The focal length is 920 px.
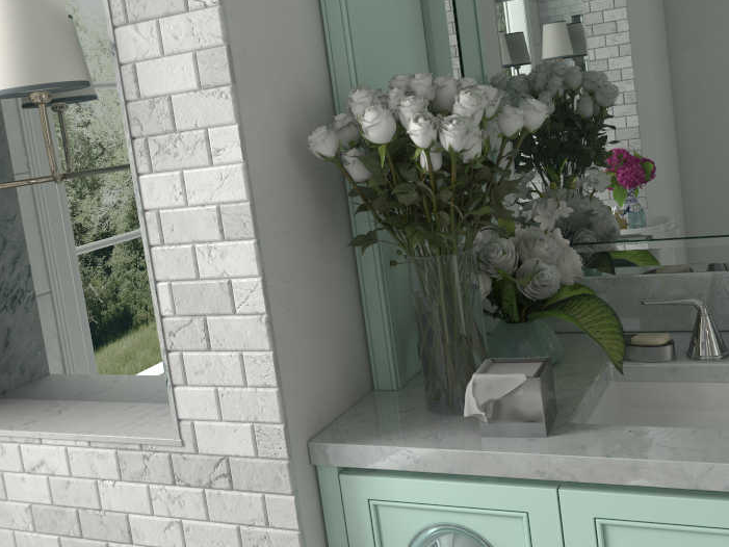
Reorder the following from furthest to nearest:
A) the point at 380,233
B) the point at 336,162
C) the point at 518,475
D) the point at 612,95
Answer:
the point at 612,95, the point at 380,233, the point at 336,162, the point at 518,475

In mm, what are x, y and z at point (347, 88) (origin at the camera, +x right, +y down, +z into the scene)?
(-33, -373, 1842)

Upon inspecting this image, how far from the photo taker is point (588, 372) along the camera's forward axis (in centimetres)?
190

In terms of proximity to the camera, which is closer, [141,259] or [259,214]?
[259,214]

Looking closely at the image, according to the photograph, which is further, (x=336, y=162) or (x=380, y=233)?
(x=380, y=233)

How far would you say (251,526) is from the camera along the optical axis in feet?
5.69

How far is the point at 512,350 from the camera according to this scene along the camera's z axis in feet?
6.39

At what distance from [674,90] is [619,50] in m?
0.15

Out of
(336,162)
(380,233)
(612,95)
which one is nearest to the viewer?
(336,162)

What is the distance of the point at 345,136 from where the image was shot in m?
1.71

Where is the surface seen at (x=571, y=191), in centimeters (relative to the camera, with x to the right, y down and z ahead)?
(48, -19, 214)

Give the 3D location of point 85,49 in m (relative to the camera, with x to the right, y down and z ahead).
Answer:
(-0.58, -0.47, 1.88)

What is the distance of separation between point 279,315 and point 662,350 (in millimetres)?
803

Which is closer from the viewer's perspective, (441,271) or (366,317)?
(441,271)

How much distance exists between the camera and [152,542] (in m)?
1.84

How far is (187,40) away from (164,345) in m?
0.57

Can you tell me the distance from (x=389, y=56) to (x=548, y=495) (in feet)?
3.22

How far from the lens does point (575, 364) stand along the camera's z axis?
1.97 metres

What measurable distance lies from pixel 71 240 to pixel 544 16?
117cm

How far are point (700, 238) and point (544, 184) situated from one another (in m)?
0.36

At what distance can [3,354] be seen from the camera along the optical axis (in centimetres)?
218

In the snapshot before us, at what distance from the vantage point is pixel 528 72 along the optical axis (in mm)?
2118

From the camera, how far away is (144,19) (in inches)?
62.4
